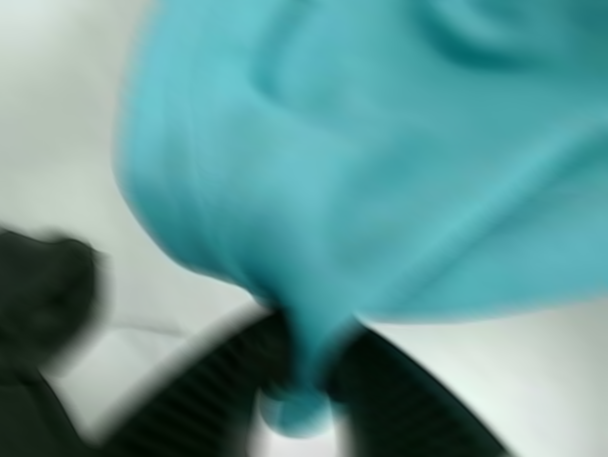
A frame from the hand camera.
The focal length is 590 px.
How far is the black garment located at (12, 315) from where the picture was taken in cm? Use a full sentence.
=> The distance from the camera to the black garment located at (12, 315) is 25.3 centimeters.
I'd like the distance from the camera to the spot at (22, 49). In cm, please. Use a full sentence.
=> The spot at (22, 49) sits 24.1 centimeters from the camera.
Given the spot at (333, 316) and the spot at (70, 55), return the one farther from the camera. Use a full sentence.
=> Of the spot at (333, 316) and the spot at (70, 55), the one farther from the camera is the spot at (70, 55).
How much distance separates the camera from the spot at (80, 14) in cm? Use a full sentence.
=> The distance from the camera to the spot at (80, 14) is 23.6 centimeters.
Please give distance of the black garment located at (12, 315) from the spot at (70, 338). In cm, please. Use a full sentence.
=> The estimated distance from the spot at (70, 338) to the black garment located at (12, 315) is 2.6 centimeters.
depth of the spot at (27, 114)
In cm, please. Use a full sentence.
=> In this image, the depth of the spot at (27, 114) is roughly 24.9 centimeters.
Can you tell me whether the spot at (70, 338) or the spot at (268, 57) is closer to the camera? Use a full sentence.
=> Between the spot at (268, 57) and the spot at (70, 338), the nearer to the camera turns out to be the spot at (268, 57).
